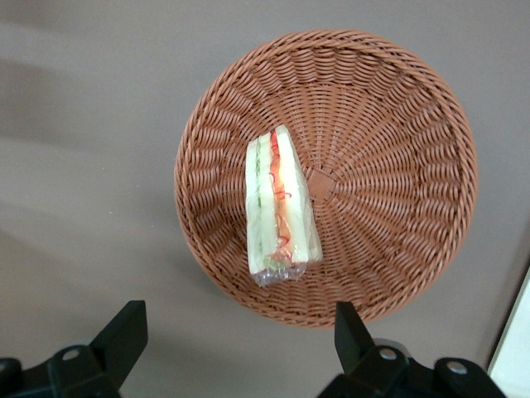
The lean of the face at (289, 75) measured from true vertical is 28 deg.
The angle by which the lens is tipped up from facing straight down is 9 deg.
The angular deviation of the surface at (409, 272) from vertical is 29 deg.
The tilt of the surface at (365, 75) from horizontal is 65 deg.
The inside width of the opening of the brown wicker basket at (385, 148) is 10.7 inches.
